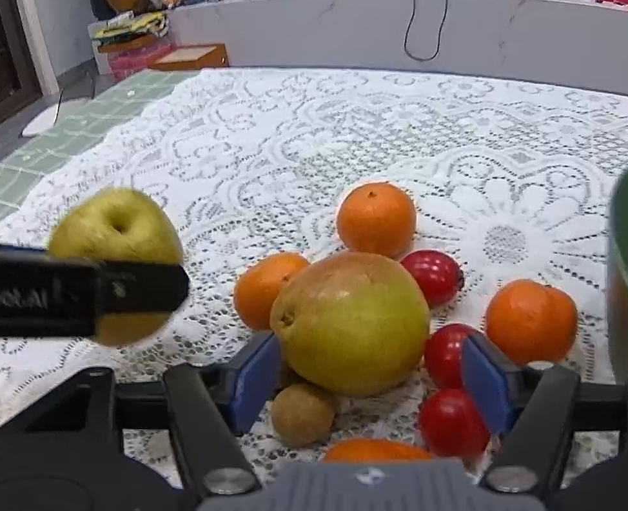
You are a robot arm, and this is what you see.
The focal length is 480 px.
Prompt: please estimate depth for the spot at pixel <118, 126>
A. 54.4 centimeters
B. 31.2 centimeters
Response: A.

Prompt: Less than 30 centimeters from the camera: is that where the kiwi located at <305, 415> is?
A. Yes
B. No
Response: A.

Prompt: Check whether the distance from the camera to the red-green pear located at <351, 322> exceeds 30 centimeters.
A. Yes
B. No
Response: B.

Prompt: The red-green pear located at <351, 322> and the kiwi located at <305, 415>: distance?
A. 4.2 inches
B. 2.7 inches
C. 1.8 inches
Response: C.

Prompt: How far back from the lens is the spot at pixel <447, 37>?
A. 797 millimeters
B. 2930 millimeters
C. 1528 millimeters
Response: C.

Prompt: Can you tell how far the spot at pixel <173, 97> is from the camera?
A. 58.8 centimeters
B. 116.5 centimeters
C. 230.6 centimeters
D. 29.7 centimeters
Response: A.

